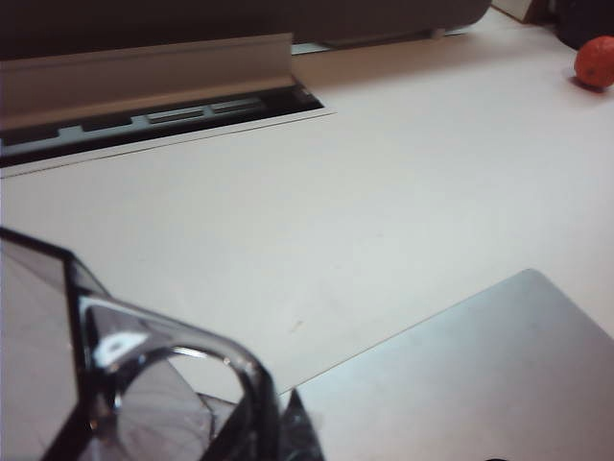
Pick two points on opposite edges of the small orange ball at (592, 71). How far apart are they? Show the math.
True size ~ 8.4 cm
Edges: (592, 39), (592, 91)
Size in pixels = 91 - 39 = 52 px
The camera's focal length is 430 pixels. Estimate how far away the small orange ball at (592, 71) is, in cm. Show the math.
Distance = focal length * true size / size in pixels = 430 * 8.4 / 52 = 69.5 cm
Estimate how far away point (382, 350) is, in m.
0.308
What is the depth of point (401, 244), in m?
0.417
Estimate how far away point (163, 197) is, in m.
0.419
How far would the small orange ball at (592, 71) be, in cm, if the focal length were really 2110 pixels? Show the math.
Distance = focal length * true size / size in pixels = 2110 * 8.4 / 52 = 340.8 cm
